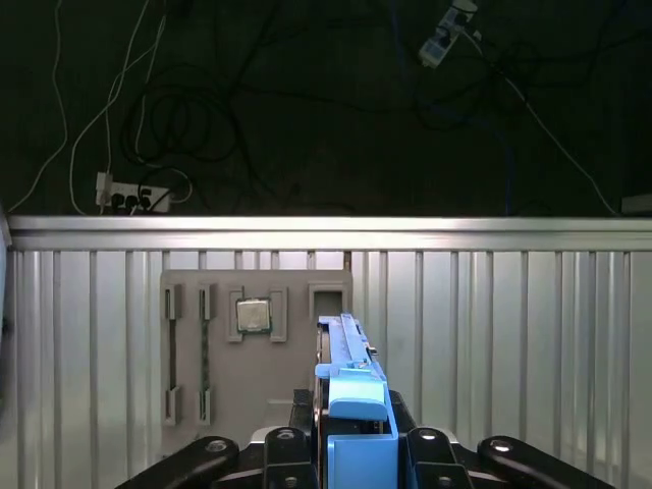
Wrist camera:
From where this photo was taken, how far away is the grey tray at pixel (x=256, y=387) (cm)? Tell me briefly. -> About 43.6 centimeters.
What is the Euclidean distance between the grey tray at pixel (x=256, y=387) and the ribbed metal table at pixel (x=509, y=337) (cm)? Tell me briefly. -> Close to 28.8 centimeters.
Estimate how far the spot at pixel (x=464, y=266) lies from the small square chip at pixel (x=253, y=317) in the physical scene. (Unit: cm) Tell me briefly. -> Around 23.7 centimeters.
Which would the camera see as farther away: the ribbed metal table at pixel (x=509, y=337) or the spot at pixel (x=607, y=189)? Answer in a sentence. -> The spot at pixel (x=607, y=189) lies farther out.
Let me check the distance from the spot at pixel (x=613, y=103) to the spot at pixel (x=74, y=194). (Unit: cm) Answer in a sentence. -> That's roughly 175.1 centimeters.
